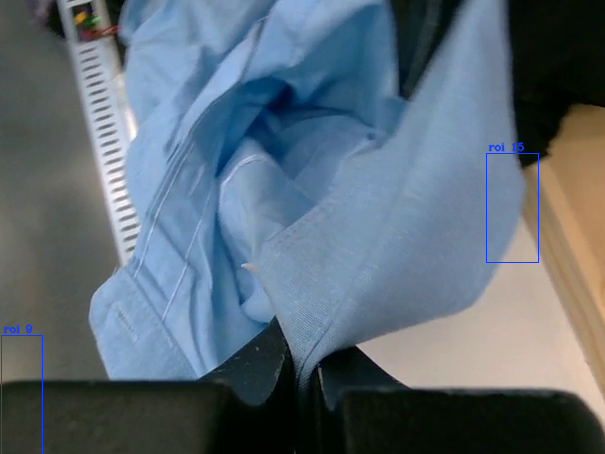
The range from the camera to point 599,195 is 17.4 in.
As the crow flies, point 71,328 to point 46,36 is 13.2 in.
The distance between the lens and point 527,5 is 11.2 in.
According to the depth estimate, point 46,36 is 19.5 in from the camera.
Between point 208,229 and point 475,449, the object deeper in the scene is point 208,229.
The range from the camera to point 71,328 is 16.4 in.
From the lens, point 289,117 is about 9.8 in away.
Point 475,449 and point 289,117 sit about 9.3 in from each other.
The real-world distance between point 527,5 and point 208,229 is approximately 10.3 in.
